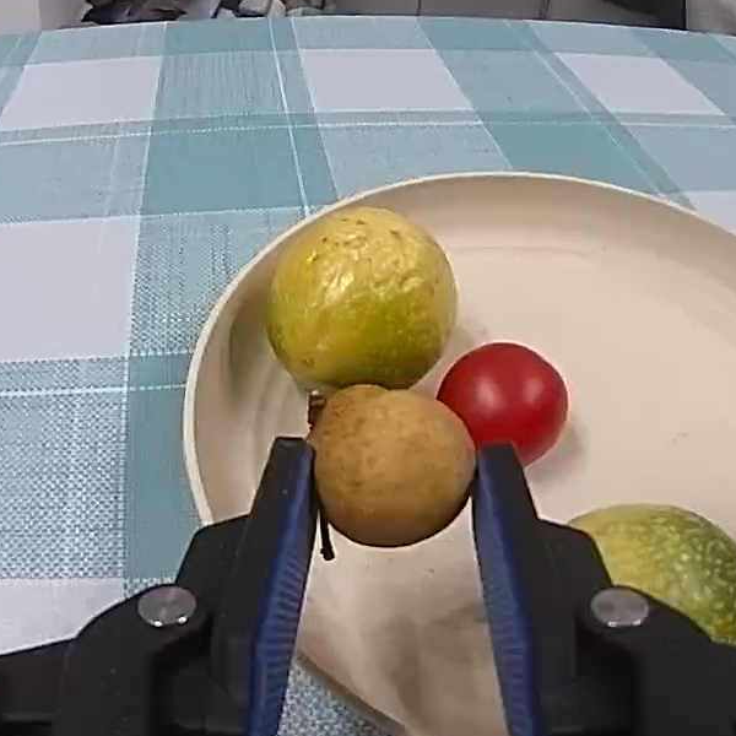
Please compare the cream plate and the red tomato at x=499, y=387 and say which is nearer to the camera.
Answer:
Should be the red tomato.
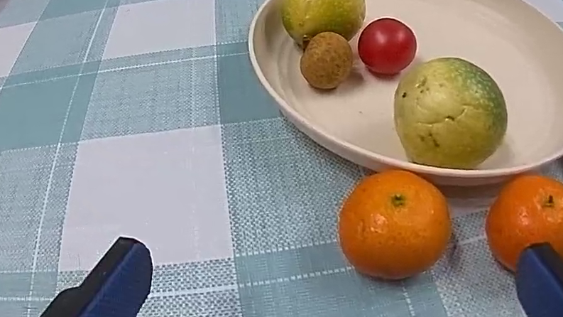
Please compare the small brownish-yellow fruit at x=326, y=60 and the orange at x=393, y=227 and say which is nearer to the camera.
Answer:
Should be the orange.
